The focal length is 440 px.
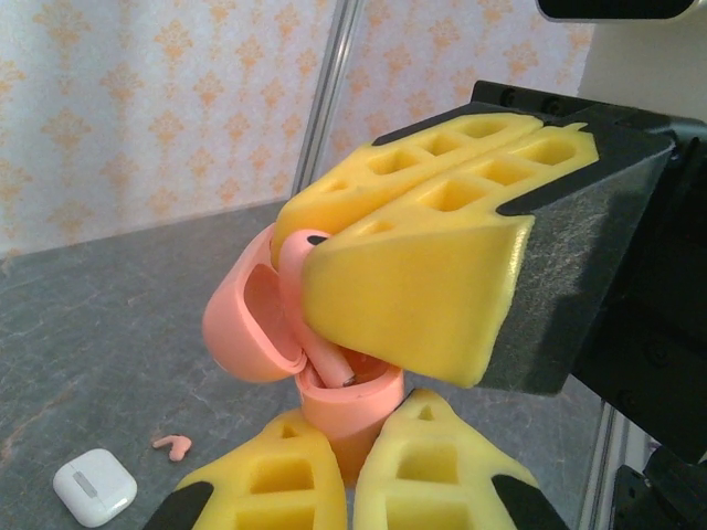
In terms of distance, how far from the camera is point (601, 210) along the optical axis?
0.246 ft

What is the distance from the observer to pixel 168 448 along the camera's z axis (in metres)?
0.40

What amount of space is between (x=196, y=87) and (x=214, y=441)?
522 mm

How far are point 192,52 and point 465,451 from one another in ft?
2.32

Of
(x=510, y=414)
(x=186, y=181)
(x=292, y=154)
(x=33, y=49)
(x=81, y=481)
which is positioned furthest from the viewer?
(x=292, y=154)

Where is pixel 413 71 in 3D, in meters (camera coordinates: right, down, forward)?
(0.120, -0.356, 0.791)

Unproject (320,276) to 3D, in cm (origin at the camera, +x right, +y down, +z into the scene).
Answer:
(-0.5, 0.2, 7.4)

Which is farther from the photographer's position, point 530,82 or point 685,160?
point 530,82

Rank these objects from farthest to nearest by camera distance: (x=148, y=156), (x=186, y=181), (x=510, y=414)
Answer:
(x=186, y=181), (x=148, y=156), (x=510, y=414)

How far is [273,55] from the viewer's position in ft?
2.48

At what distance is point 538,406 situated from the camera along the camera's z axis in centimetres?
60.7

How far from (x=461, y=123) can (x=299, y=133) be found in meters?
0.85

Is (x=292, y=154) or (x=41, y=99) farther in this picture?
(x=292, y=154)

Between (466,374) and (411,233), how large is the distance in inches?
1.15

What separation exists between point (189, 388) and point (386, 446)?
0.45 meters

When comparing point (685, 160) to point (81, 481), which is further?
point (81, 481)

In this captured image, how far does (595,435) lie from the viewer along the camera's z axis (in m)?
0.59

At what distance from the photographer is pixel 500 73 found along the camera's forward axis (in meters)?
0.71

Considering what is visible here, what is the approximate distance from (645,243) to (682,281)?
1.1cm

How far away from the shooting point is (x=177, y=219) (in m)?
0.76

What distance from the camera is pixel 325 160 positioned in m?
0.95

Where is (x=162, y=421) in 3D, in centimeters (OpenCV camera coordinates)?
(-18.1, 15.2, 42.3)

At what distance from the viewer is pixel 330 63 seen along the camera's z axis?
85.2 cm
